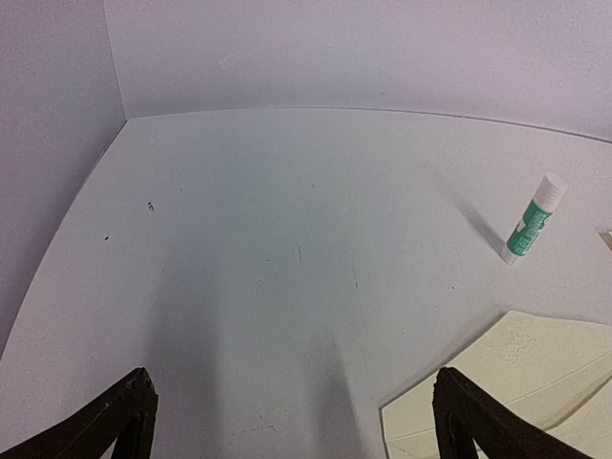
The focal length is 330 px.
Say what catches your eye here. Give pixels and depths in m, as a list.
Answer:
- glue stick (532, 220): 0.201 m

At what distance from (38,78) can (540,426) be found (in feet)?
1.543

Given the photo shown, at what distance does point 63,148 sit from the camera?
27.0cm

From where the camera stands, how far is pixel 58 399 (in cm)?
14.0

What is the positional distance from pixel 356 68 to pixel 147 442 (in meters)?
0.465

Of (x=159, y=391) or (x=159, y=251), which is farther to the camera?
(x=159, y=251)

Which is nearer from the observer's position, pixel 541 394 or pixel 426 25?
pixel 541 394

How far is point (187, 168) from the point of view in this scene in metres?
0.311

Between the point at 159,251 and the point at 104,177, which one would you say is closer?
the point at 159,251

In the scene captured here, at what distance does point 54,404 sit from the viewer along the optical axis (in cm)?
13.7

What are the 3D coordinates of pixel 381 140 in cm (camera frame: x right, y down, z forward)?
(9.7, -9.8, 36.0)

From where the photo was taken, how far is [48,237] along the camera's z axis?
9.48 inches

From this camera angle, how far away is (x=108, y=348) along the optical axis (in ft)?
0.557

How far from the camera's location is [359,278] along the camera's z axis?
0.218 metres

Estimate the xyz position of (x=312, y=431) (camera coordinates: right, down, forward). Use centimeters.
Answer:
(0.8, 10.6, 14.4)

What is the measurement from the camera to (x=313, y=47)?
0.395 m

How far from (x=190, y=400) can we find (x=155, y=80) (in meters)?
0.412

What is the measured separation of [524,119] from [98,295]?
0.682m
